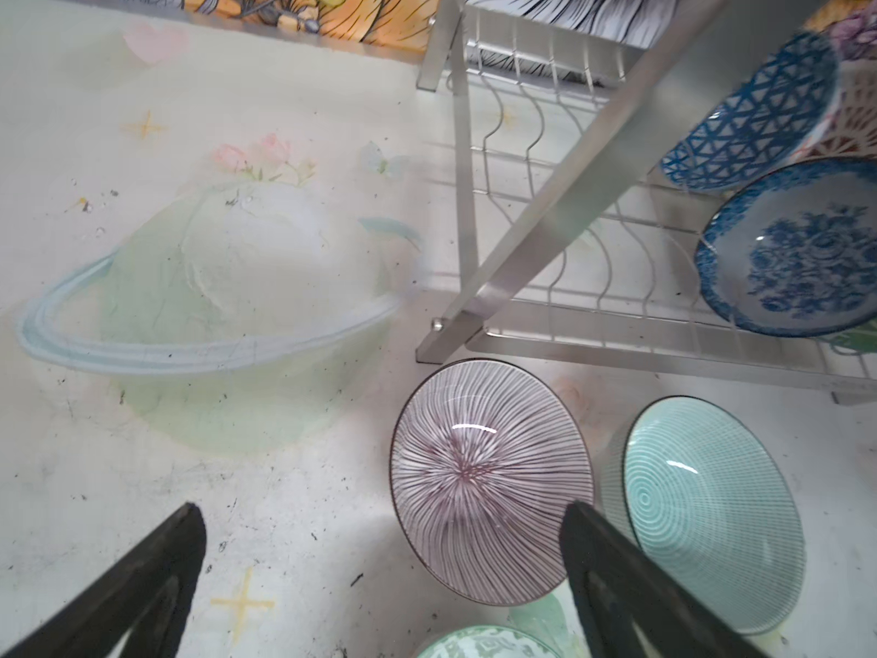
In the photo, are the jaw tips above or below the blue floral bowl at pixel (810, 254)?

In the photo, the jaw tips are below the blue floral bowl at pixel (810, 254).

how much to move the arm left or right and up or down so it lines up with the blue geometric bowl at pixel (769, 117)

30.1 cm right and 8.9 cm up in the tool frame.

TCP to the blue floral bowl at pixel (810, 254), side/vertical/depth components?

Approximately 32.9 cm right, 0.1 cm up and 20.7 cm forward.

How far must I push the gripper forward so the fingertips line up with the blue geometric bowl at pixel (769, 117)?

25.4 cm or so.

